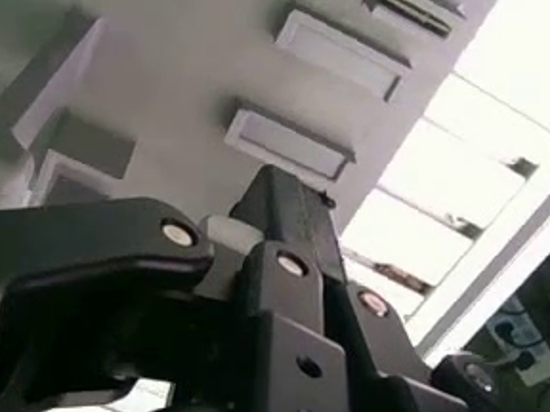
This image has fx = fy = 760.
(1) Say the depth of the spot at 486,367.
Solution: 127 mm
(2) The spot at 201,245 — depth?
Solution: 117 mm
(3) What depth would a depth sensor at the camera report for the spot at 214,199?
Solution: 358 mm
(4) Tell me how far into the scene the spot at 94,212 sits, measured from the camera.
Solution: 110 mm
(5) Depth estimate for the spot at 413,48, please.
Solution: 323 mm
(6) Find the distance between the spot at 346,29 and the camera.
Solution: 318 mm
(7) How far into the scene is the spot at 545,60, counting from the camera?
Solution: 338 mm
